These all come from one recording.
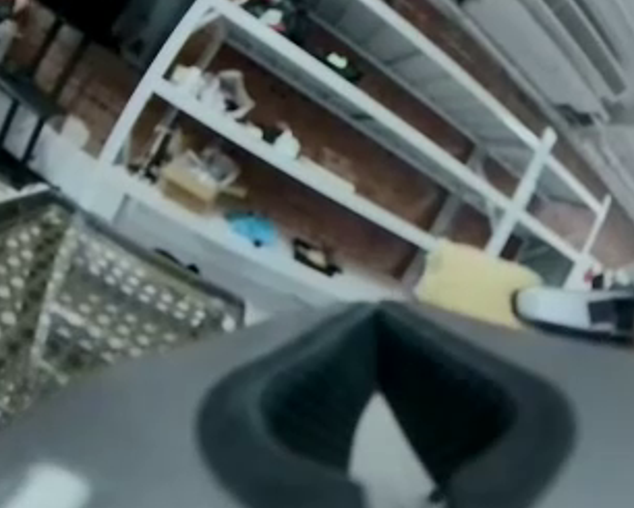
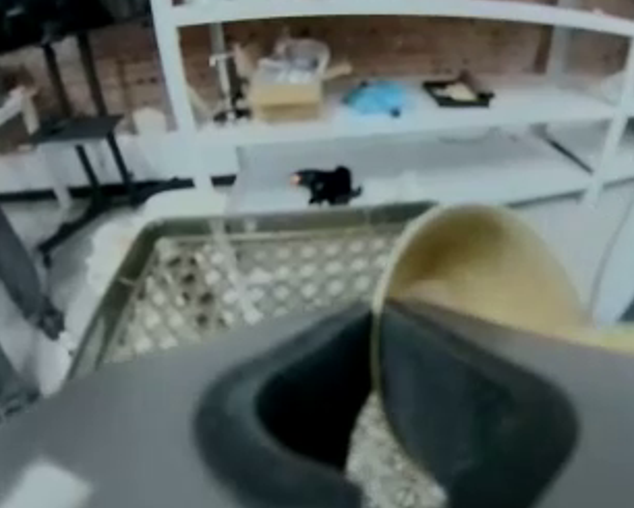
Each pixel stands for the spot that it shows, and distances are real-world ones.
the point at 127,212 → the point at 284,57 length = 1.18 metres
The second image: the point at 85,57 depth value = 1.01 metres
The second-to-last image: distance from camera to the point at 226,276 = 1.91 metres
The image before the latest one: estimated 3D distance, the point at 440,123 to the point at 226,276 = 1.72 metres
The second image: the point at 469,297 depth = 0.16 metres
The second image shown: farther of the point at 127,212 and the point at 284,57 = the point at 127,212
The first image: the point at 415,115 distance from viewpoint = 1.87 metres
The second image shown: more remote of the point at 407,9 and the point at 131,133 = the point at 131,133
